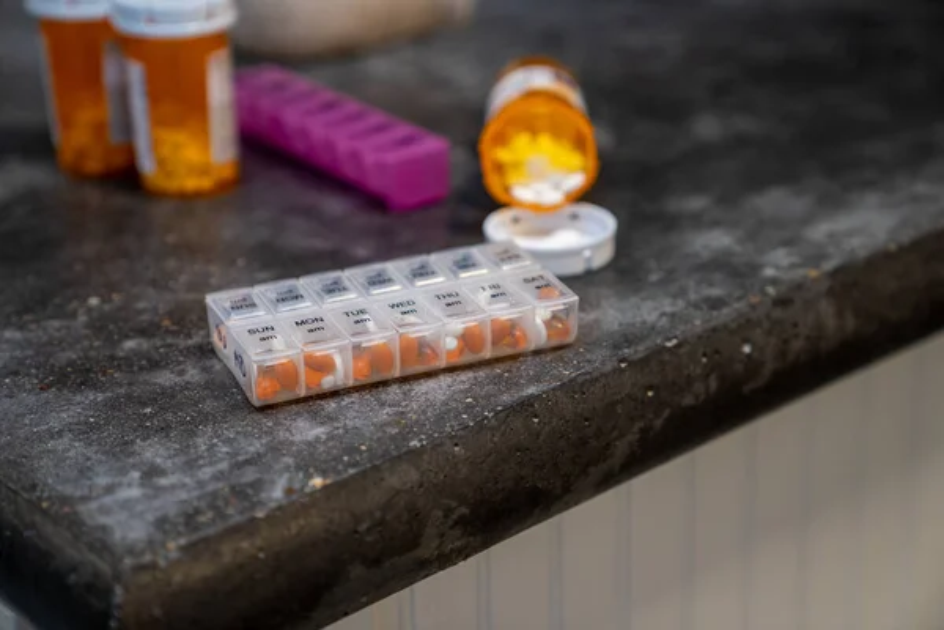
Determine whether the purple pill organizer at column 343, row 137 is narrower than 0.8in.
no
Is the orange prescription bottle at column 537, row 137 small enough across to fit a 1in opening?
no
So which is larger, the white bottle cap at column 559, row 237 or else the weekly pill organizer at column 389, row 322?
weekly pill organizer
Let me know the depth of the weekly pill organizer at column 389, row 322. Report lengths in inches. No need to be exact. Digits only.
28
